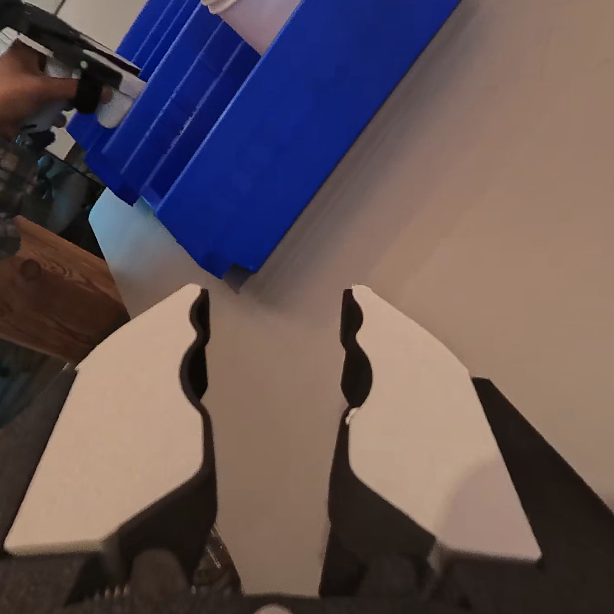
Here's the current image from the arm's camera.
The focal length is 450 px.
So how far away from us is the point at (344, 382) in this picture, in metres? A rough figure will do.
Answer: It's about 0.11 m away.
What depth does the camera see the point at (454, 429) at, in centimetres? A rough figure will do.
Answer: It's 8 cm away.
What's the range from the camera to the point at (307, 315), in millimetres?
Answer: 311 mm.
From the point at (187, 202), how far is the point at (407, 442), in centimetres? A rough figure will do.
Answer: The distance is about 26 cm.
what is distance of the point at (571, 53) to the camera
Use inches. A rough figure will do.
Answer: 11 in from the camera.
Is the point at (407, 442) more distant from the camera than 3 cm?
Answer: yes
